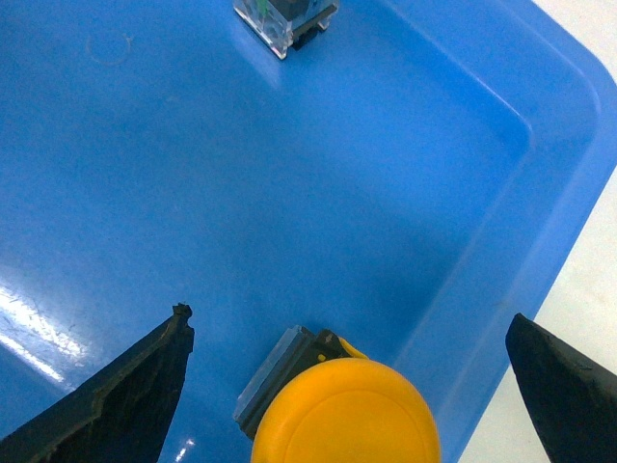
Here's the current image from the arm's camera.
left or right the shallow blue tray at x=388, y=187 = Right.
measured depth of the shallow blue tray at x=388, y=187 = 16.8 cm.
distance, fingertips to the yellow button at x=350, y=410 = 3.0 cm.
